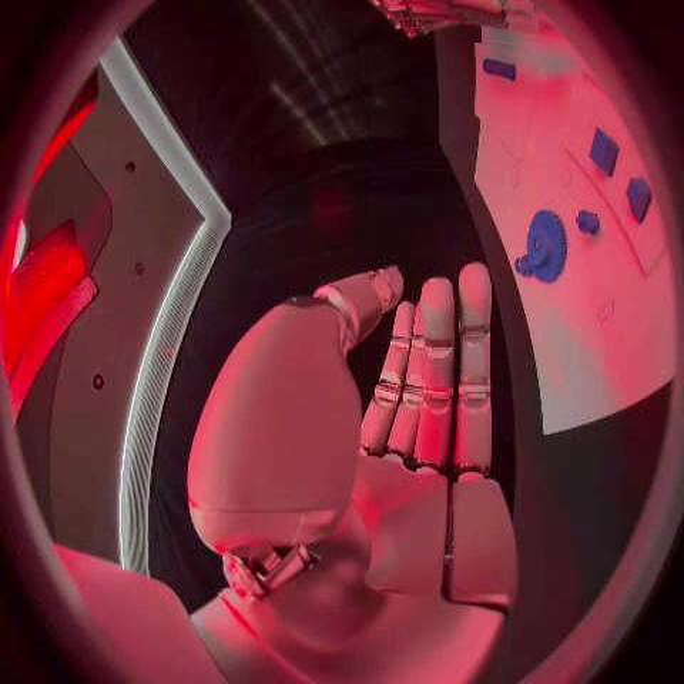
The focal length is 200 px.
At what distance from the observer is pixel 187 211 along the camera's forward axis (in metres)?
1.187

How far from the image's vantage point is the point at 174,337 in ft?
3.237

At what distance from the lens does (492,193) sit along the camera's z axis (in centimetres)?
25.1

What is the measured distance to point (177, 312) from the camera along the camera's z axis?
102.6 cm

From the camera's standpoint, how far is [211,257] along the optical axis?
1.263 metres

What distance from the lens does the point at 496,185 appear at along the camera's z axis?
22.8 cm

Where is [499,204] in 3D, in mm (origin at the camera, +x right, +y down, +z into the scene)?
(262, -188, 234)

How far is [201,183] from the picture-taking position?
1300mm

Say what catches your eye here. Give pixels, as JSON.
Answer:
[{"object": "gear", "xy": [546, 244]}]

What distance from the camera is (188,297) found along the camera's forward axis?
1.097 metres
